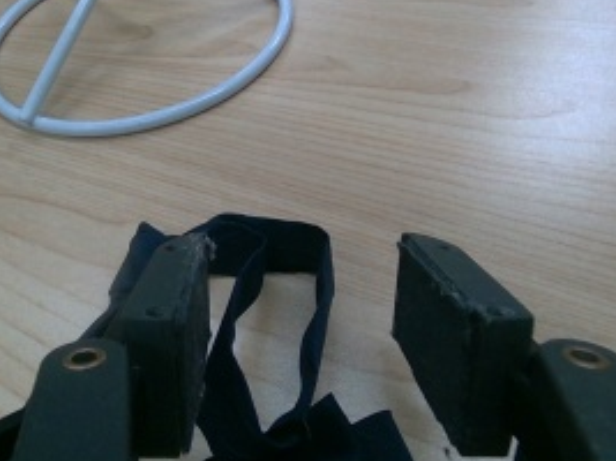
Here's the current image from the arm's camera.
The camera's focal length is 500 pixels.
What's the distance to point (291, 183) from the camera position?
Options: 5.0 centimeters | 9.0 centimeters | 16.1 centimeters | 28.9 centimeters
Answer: 16.1 centimeters
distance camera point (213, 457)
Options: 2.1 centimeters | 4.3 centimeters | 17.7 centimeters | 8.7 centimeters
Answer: 8.7 centimeters
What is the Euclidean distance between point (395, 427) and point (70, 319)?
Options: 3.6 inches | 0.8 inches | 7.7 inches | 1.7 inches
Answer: 3.6 inches
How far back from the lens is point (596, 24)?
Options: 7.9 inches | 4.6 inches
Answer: 7.9 inches
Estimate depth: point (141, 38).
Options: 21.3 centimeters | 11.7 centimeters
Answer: 21.3 centimeters
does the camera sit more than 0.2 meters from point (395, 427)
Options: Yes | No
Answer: No
